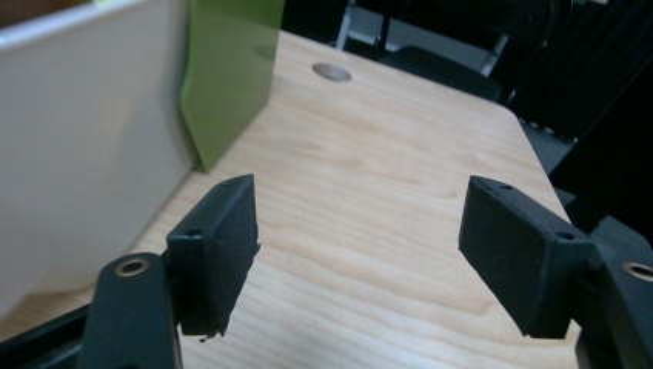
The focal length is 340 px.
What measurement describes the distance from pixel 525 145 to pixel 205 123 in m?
0.36

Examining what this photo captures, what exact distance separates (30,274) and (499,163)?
35.5 cm

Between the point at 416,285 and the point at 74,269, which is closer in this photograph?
the point at 74,269

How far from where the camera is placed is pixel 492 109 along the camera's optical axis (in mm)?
439

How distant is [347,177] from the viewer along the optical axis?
0.26 m

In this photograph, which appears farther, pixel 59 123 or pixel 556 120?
pixel 556 120

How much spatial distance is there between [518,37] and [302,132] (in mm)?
691

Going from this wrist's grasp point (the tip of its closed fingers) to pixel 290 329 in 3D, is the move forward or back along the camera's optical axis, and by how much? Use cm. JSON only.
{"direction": "forward", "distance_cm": 4.5}

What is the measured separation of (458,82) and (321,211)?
0.92 m

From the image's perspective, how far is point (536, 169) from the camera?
344 millimetres

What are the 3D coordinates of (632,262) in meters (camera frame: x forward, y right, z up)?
(0.061, 0.057, -0.014)

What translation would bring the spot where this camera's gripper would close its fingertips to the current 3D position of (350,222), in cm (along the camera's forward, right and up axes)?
(10.8, 0.7, -1.8)

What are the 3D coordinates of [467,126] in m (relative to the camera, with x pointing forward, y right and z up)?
(0.381, 0.161, 0.065)

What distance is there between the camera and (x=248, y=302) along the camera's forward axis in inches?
6.38

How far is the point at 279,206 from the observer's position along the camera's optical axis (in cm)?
21.5

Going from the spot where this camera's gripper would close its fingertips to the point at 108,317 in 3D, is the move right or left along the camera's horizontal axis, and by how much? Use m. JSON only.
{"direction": "left", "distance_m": 0.042}

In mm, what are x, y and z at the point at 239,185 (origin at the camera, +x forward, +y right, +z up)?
(90, -23, 0)

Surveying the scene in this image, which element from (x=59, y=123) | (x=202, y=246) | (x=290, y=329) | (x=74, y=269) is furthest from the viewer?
(x=290, y=329)

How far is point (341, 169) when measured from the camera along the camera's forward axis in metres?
0.26

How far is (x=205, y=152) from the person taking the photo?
20.3 centimetres

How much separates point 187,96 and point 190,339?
0.11 meters

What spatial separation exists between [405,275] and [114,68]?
17.4 centimetres

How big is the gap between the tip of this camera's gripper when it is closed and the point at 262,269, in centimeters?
8.7

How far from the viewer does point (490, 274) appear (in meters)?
0.09

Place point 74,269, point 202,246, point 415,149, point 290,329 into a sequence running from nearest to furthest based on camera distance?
point 202,246, point 74,269, point 290,329, point 415,149

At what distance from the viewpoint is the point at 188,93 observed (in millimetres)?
157
